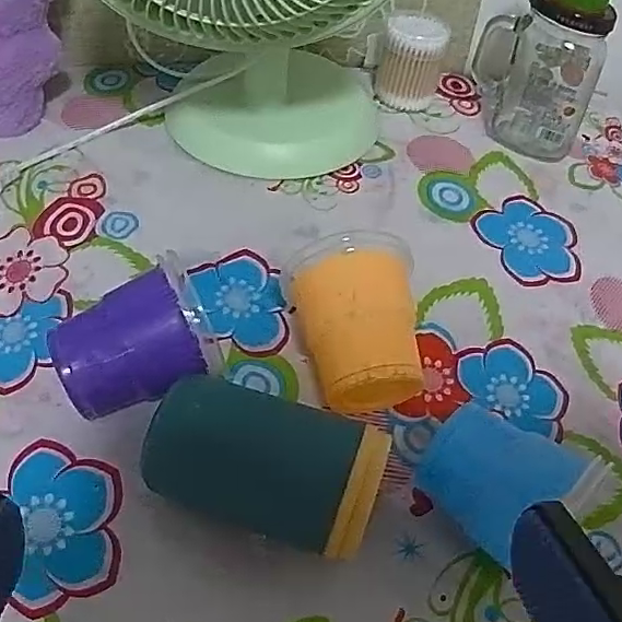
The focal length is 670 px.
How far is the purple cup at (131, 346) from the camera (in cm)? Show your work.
Real size ≈ 7.2 cm
Edges: (62, 385), (186, 316)
Size in the image = √((186 - 62)² + (385 - 316)²) = 142 px
Depth = focal length × real size / size in the image = 670 × 7.2 / 142 = 34.0 cm
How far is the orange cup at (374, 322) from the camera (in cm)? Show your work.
Real size ≈ 6.4 cm
Edges: (299, 335), (416, 315)
Size in the image = √((416 - 299)² + (335 - 315)²) = 119 px
Depth = focal length × real size / size in the image = 670 × 6.4 / 119 = 36.0 cm
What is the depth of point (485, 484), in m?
0.29
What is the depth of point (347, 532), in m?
0.28
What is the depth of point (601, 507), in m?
0.34
